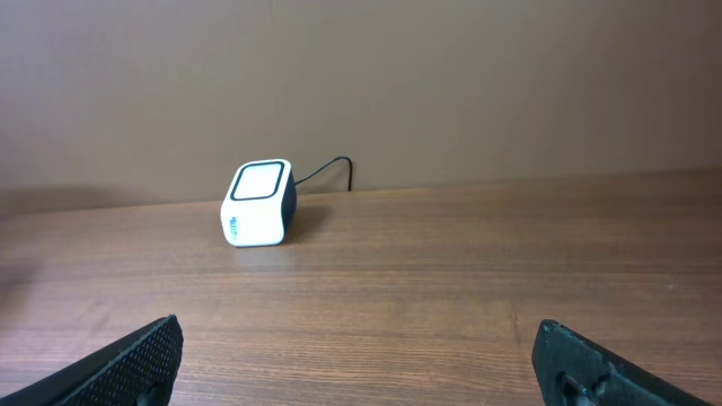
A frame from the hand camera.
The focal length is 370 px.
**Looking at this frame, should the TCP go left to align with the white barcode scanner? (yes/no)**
Yes.

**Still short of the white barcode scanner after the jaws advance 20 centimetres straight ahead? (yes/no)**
Yes.

